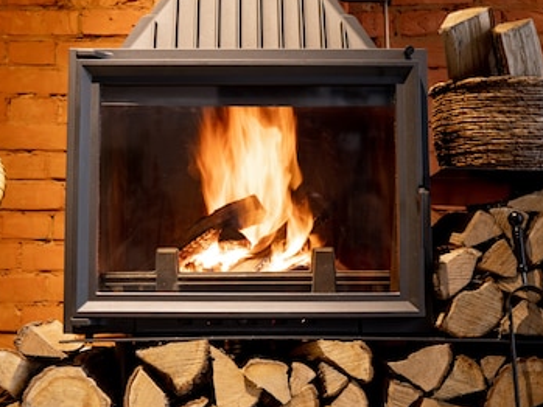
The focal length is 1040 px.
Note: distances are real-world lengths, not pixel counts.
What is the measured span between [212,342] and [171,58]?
1.81 feet

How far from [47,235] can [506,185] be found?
1184 millimetres

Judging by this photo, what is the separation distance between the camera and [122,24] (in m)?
2.69

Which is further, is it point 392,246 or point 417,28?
point 417,28

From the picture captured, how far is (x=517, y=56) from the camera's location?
6.81ft

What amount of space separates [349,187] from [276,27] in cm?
37

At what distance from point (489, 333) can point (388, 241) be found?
0.84 ft

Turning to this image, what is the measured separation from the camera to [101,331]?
1936 millimetres

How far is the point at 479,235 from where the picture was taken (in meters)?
2.00

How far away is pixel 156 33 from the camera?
2.10 meters

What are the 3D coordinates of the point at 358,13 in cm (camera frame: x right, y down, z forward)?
(23, -49, 271)

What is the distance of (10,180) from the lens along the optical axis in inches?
103

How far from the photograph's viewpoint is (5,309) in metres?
2.60

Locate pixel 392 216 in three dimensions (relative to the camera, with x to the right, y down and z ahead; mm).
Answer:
(235, 26, 2036)

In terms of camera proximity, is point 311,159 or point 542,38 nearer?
point 311,159

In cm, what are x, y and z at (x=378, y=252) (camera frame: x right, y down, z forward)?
(21, 10, 205)

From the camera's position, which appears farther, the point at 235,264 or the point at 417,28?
the point at 417,28

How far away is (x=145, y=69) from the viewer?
1.99m

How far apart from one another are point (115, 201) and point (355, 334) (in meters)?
0.53

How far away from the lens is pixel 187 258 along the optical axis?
6.72ft

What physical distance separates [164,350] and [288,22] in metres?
0.72
